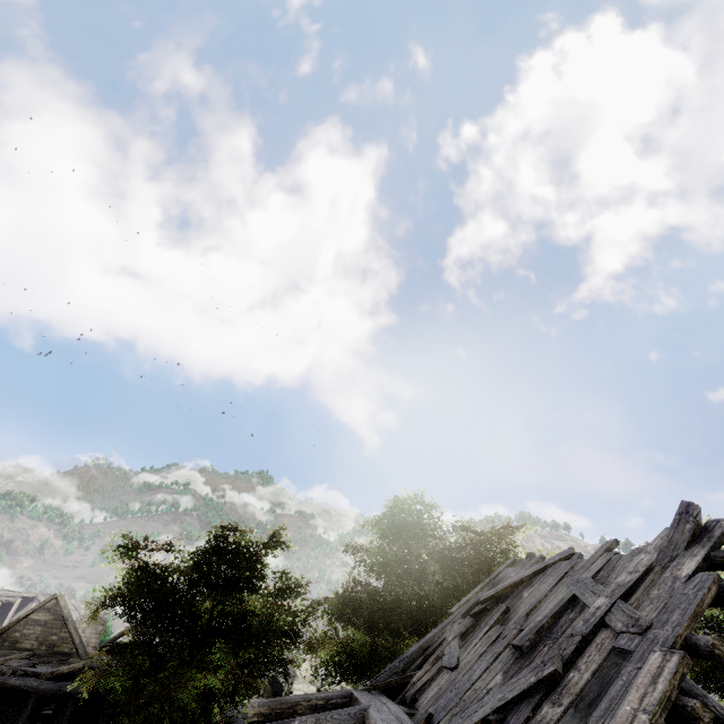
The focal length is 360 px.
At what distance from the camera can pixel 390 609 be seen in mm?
15406

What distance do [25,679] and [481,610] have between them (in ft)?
82.6

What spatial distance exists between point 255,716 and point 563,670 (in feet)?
23.1

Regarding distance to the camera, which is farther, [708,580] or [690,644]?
[708,580]

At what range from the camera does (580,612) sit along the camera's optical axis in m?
5.61

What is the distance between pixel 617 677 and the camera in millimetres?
3980

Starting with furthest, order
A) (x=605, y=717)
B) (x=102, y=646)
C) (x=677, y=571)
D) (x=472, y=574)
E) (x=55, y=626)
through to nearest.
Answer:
(x=102, y=646) > (x=55, y=626) > (x=472, y=574) > (x=677, y=571) > (x=605, y=717)

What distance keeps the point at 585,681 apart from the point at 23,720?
2693 centimetres

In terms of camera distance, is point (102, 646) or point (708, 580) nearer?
point (708, 580)

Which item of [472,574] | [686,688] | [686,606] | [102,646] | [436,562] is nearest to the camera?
[686,606]

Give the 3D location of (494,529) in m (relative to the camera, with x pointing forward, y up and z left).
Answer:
(14.81, -6.87, -5.44)

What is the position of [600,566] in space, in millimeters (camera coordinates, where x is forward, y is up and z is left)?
(6430, -3627, -4230)

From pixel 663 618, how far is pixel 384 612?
14.1 meters

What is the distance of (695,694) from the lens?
277 inches

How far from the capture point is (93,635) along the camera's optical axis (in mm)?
31531

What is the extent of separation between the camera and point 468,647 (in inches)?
281

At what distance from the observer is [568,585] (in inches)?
253

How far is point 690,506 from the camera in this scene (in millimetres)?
5391

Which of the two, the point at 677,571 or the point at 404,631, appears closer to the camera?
the point at 677,571

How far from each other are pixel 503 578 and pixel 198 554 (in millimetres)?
12993

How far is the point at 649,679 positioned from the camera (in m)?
3.49

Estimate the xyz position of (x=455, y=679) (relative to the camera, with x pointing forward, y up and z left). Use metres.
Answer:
(6.52, -5.71, -1.68)

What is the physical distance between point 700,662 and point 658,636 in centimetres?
1893
